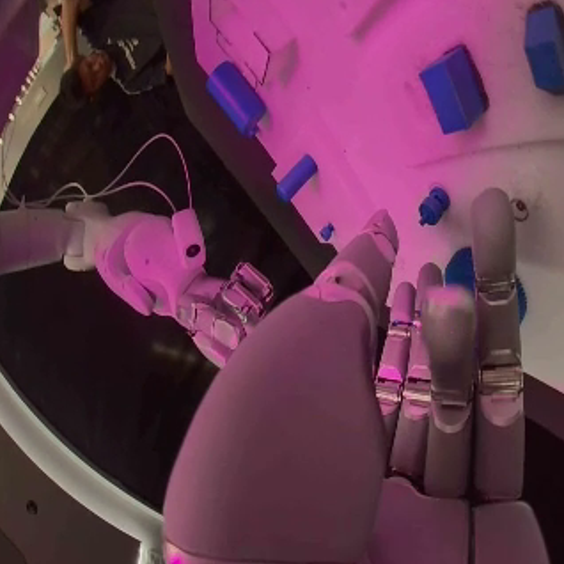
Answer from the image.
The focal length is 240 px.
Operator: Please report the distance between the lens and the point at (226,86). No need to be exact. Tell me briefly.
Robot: The depth is 21 cm.
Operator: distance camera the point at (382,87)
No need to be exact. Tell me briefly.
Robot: About 11 cm.
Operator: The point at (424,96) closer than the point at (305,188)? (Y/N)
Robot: Y.
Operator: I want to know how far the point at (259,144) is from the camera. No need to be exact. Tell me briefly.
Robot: It's about 34 cm away.
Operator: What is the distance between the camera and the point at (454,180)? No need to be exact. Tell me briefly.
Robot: I'd estimate 11 cm.
